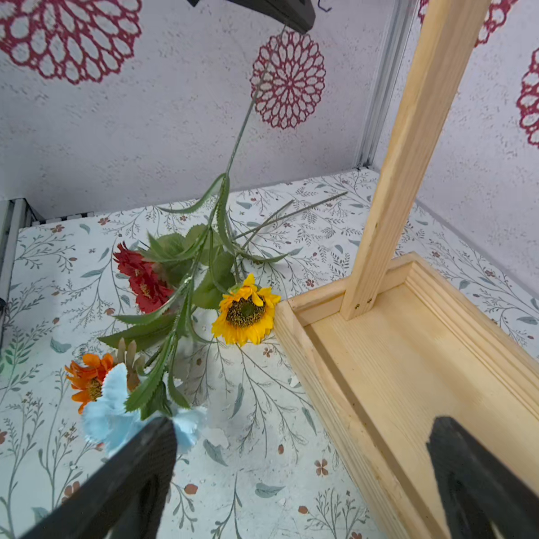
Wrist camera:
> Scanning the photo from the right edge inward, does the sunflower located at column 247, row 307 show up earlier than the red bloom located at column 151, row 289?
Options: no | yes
yes
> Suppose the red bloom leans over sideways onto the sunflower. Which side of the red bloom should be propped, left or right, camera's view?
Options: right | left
right
